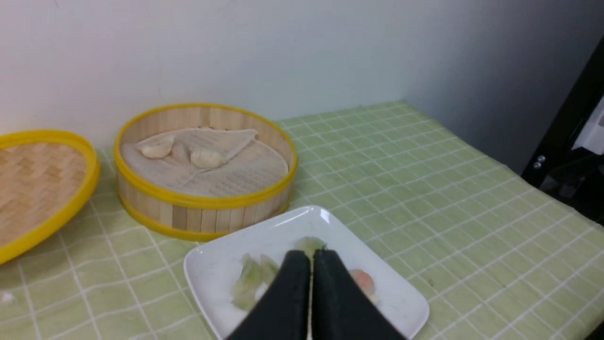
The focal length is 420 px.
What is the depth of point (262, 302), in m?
0.09
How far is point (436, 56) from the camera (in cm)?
104.3
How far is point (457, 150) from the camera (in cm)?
89.8
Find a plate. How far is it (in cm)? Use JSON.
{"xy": [269, 237], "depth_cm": 57.8}
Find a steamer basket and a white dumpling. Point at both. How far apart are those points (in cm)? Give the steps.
Steamer basket: at (189, 217), depth ≈ 53.7 cm
White dumpling: at (208, 158), depth ≈ 63.2 cm
Gap in the image plane ≈ 7.8 cm
Depth gap = 63.2 - 53.7 = 9.5 cm
Total distance = sqrt(gap in the image plane^2 + depth gap^2) = sqrt(7.8^2 + 9.5^2) = 12.3 cm
